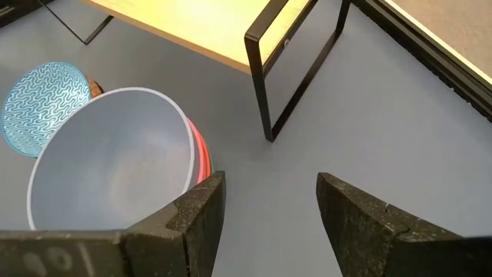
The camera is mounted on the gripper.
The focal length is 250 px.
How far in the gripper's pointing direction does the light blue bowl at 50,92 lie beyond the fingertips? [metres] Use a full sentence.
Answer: The light blue bowl at 50,92 lies ahead of the gripper tips, along the gripper axis, by 0.201 metres.
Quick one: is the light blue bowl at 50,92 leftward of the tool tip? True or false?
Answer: true
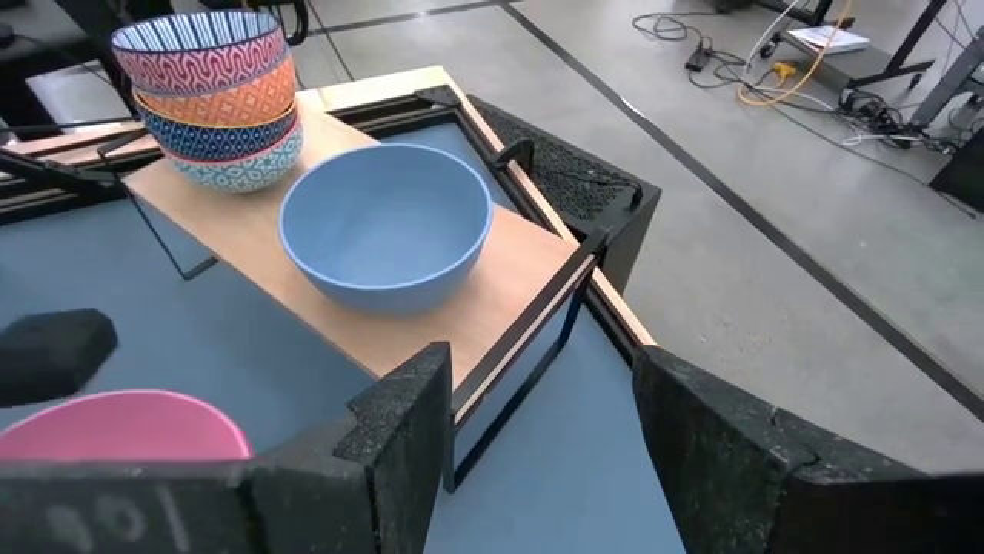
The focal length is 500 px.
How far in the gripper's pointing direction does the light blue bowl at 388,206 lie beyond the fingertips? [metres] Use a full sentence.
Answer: The light blue bowl at 388,206 lies ahead of the gripper tips, along the gripper axis, by 0.326 metres.
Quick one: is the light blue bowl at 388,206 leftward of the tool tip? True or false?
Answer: true
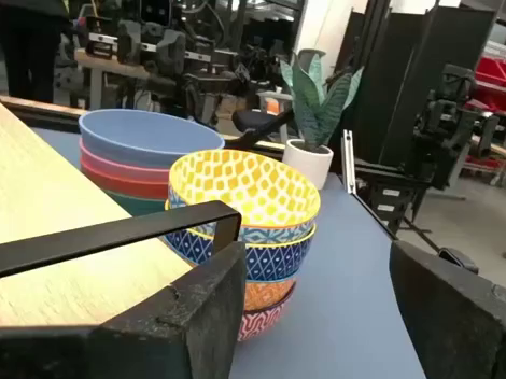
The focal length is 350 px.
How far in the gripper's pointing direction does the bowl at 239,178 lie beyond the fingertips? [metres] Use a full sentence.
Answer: The bowl at 239,178 lies ahead of the gripper tips, along the gripper axis, by 0.204 metres.
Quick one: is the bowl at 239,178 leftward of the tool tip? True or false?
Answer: true
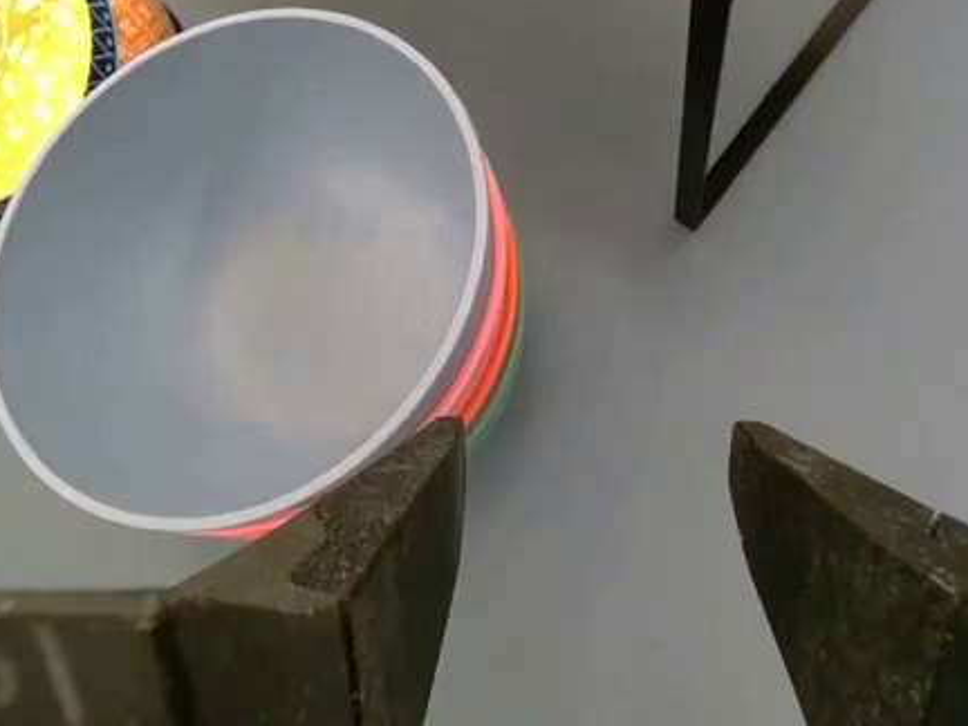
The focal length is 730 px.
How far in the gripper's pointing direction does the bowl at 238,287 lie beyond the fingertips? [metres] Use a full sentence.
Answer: The bowl at 238,287 lies ahead of the gripper tips, along the gripper axis, by 0.153 metres.
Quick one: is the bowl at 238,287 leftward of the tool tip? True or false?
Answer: true
